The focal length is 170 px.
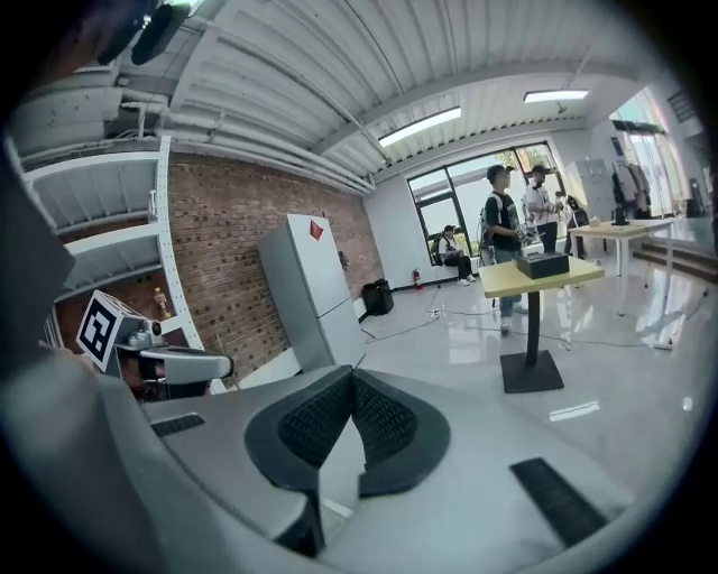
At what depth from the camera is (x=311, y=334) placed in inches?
54.04

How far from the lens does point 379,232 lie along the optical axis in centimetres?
388.7

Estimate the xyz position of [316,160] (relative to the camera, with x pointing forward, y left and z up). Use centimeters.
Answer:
(190.9, 50.0, 167.9)

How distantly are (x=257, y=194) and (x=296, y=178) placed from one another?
2.580ft

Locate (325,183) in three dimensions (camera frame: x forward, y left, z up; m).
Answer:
(2.652, 0.502, 1.817)

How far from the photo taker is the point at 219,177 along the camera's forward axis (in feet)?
3.94

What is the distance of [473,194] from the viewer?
9.463ft

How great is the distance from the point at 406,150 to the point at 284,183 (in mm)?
2482

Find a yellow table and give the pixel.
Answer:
(540, 284)

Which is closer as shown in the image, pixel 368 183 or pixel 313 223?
pixel 313 223

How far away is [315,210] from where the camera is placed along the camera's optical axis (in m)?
2.36

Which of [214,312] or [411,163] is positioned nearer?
[214,312]

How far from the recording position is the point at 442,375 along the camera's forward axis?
3.635 ft

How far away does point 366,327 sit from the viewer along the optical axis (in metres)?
2.48

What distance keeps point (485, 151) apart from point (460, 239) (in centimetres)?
200.0

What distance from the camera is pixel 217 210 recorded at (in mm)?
1196

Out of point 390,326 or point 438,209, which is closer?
point 390,326

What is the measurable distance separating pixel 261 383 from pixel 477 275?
3.98 m
